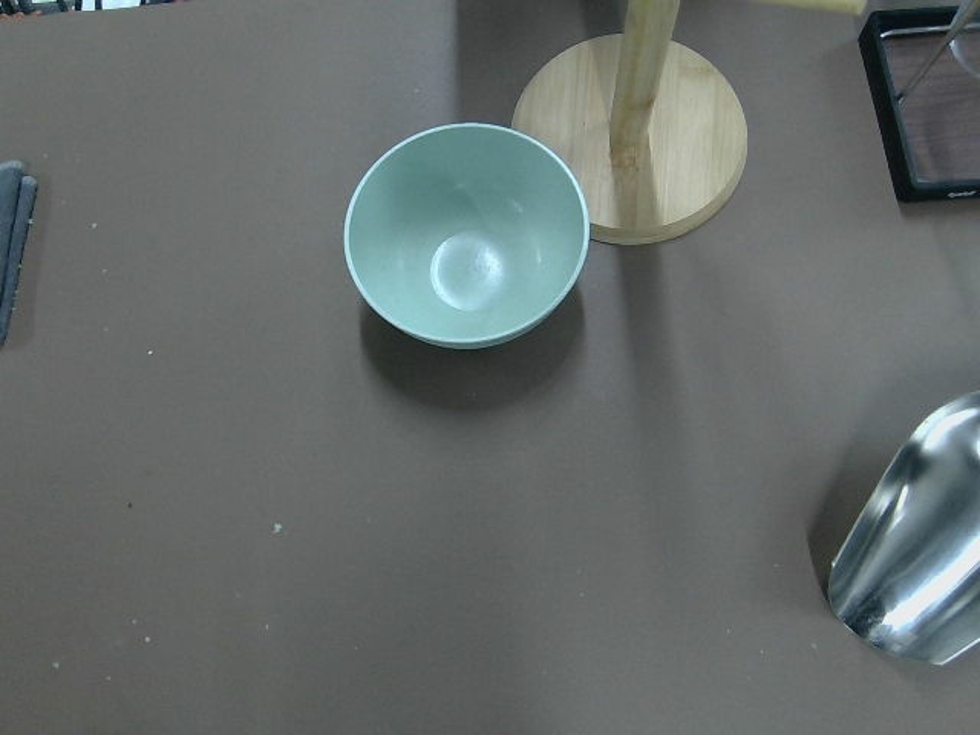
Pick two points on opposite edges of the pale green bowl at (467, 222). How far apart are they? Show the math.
Actual span ≈ 13.0 cm
Edge pixels: (385, 153), (547, 314)
Apparent span = sqrt((547 - 385)^2 + (314 - 153)^2) = 228 px
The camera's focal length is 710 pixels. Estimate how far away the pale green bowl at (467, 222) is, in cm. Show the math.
Depth = focal length * actual span / apparent span = 710 * 13.0 / 228 = 40.5 cm
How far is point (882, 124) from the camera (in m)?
0.451
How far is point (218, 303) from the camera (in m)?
0.442
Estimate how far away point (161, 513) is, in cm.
40.6
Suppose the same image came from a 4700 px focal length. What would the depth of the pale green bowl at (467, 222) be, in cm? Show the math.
Depth = focal length * actual span / apparent span = 4700 * 13.0 / 228 = 268.0 cm
